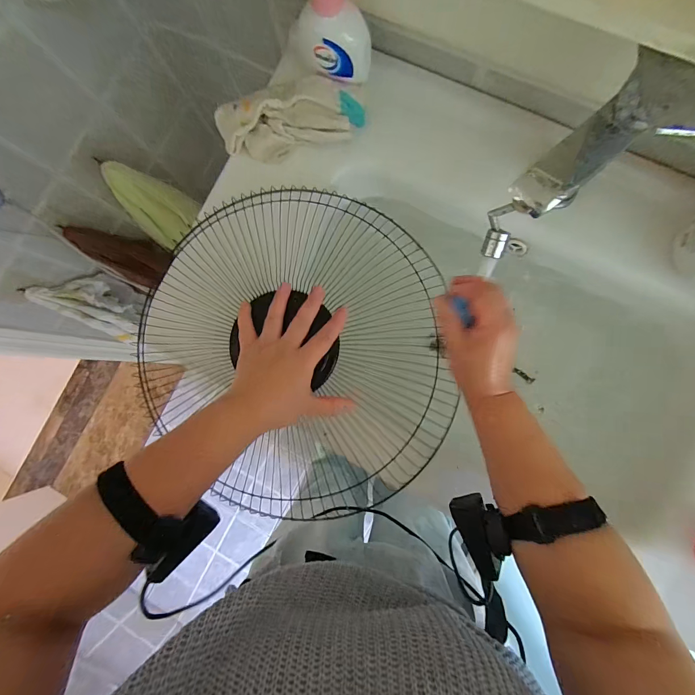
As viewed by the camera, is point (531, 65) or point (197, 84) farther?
point (197, 84)

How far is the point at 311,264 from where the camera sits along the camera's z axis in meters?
0.378

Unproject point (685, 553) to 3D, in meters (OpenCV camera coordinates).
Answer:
(0.390, 0.238, 0.385)

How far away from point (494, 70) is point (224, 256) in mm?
388

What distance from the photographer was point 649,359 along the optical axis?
43.2 centimetres

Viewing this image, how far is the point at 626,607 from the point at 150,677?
0.319 metres

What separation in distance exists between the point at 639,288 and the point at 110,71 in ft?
3.027

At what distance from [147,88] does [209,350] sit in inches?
24.86

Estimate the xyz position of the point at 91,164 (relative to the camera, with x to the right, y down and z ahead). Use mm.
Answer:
(-487, -349, 635)

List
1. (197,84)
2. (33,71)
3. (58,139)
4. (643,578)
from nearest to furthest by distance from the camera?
(643,578)
(33,71)
(58,139)
(197,84)

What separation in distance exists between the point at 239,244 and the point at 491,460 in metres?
0.355

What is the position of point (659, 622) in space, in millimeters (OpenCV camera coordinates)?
(221, 195, 236)

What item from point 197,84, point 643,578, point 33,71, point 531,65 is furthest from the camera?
point 197,84

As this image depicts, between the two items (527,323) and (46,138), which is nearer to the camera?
(527,323)

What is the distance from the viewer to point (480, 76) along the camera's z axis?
0.404 meters

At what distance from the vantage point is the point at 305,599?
0.845 ft

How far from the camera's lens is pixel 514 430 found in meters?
0.302

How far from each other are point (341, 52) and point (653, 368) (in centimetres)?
54.8

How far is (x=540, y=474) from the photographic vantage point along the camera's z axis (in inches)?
11.23

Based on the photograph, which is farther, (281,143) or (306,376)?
(281,143)

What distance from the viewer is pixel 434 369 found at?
371mm

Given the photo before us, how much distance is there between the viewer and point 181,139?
76.6cm

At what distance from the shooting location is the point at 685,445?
0.407 m
